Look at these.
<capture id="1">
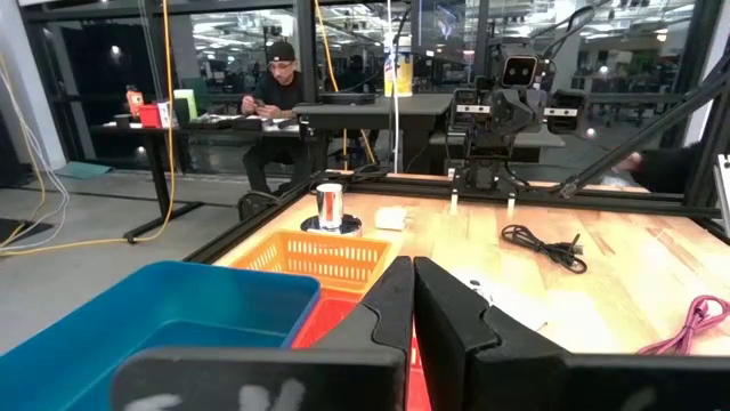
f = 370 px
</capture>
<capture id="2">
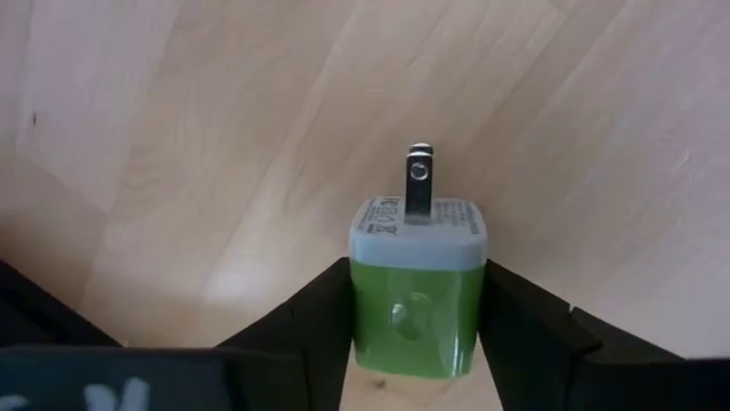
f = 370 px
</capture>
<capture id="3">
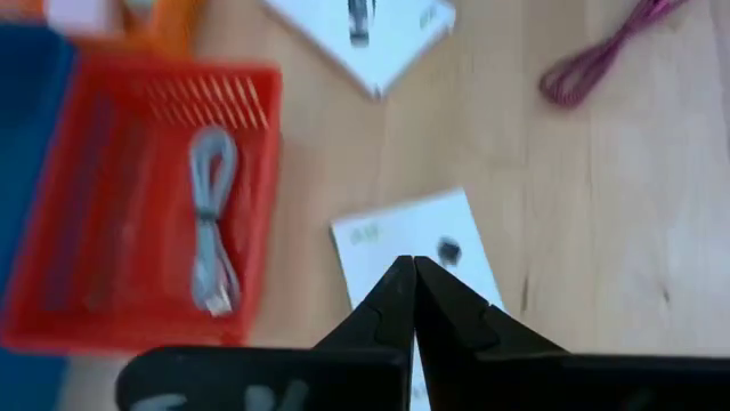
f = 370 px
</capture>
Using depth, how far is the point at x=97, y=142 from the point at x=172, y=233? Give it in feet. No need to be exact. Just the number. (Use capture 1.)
6
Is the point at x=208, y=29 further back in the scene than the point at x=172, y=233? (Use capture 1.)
Yep.
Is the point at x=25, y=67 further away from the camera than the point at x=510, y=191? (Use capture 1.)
Yep.
